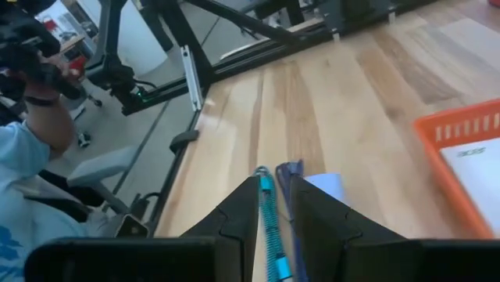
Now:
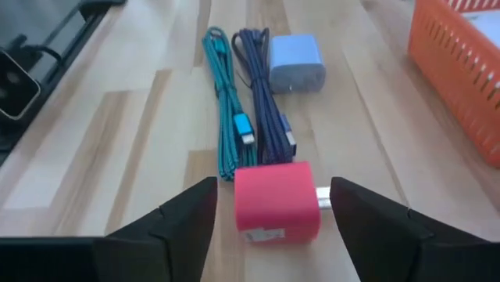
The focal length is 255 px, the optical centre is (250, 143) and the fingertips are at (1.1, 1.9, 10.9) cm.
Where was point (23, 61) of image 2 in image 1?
[138, 212]
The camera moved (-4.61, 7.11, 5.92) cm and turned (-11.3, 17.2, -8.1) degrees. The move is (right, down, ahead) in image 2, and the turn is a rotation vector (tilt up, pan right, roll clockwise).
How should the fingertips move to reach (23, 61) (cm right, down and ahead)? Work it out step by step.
Same point in image 1: (138, 212)
Lens distortion: small
Without the rotation = (138, 212) rotated by (11.3, -17.2, 8.1) degrees = (28, 144)
Disparity in y = 144 − 61 = 83 px
Pixels from centre = 144 − 143 = 1 px
Depth = (focal length × move down − pixels from centre × move ahead) ÷ disparity = (255 × 7.11 − 1 × 5.92) ÷ 83 = (1813.05 − 5.92) ÷ 83 = 1807.13 ÷ 83 = 21.8 cm
Right of the camera ≈ -19.7 cm
Down from the camera ≈ -7.0 cm
From the fingertips = (right, down, depth) − fingertips = (-19.7, -7.0, 21.8) − (1.1, 1.9, 10.9) = (-20.8, -8.9, 10.9) cm
Between the fingers? no
